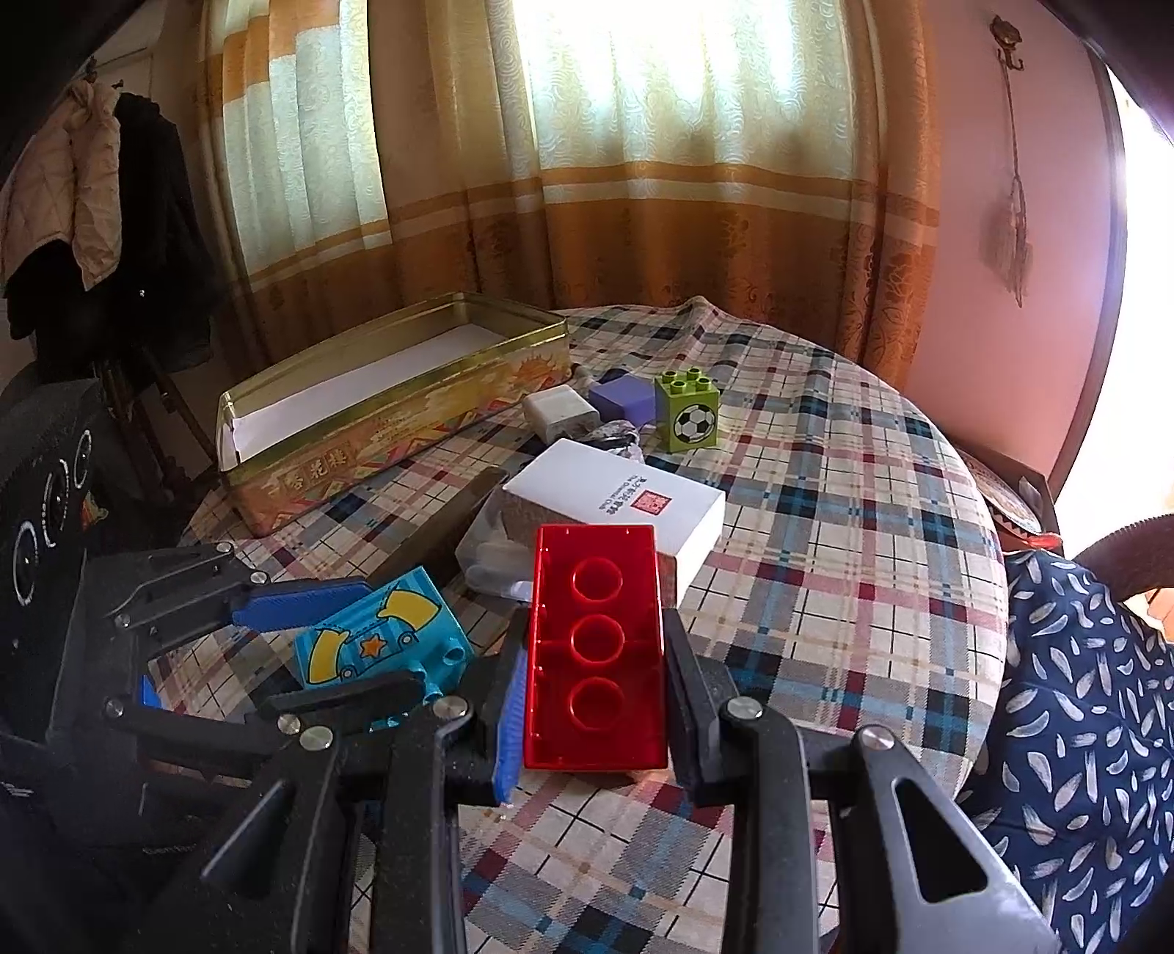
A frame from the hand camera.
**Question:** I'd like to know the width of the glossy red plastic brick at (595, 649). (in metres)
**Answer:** 0.031 metres

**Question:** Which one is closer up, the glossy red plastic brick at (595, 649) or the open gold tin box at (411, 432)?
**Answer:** the glossy red plastic brick

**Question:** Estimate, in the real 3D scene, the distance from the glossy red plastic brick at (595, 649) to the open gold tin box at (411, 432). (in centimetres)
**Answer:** 23.8 centimetres

